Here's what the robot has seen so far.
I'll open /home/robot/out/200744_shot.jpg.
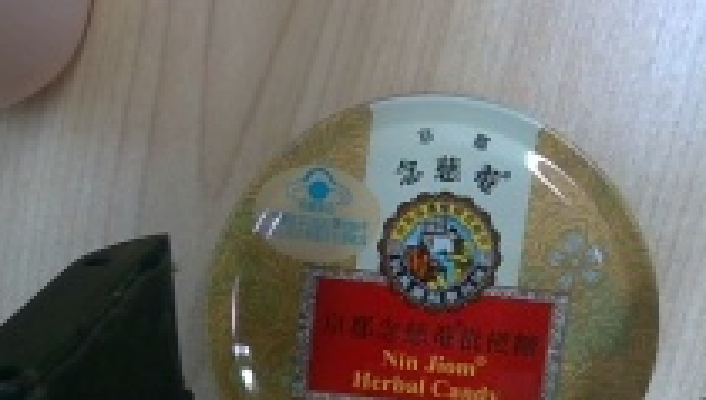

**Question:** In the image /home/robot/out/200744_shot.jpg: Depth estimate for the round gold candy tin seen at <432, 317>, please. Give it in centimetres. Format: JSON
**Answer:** {"estimate_cm": 11.0}

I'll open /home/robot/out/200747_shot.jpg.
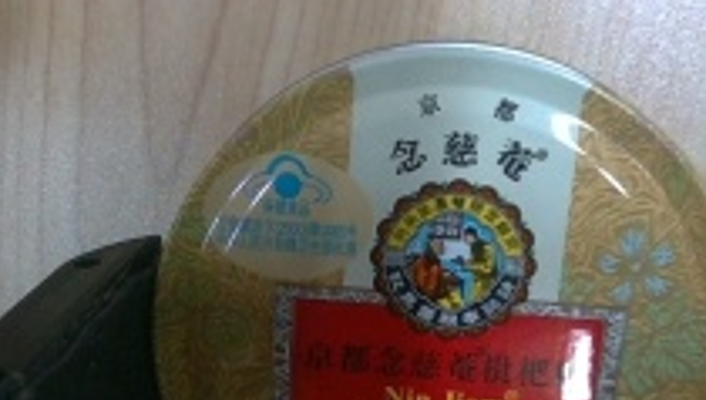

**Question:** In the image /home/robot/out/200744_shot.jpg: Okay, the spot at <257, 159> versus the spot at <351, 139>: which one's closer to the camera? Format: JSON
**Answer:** {"estimate": "spot at <351, 139>"}

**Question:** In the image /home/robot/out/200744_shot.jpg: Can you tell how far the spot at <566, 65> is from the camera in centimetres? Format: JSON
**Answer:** {"estimate_cm": 13.0}

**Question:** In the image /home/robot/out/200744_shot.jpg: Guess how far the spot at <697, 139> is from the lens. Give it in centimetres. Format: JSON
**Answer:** {"estimate_cm": 12.8}

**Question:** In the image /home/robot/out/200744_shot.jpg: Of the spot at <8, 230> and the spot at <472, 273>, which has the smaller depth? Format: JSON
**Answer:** {"estimate": "spot at <472, 273>"}

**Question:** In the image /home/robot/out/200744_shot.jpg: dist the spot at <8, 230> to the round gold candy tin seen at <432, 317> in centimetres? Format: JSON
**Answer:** {"estimate_cm": 8.3}

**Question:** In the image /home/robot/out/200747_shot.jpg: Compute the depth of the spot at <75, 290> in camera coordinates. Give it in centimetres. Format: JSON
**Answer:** {"estimate_cm": 8.0}

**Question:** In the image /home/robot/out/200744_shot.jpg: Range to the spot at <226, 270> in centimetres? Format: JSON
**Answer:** {"estimate_cm": 11.3}

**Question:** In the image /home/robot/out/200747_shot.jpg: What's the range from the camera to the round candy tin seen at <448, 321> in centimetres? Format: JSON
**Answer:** {"estimate_cm": 7.5}

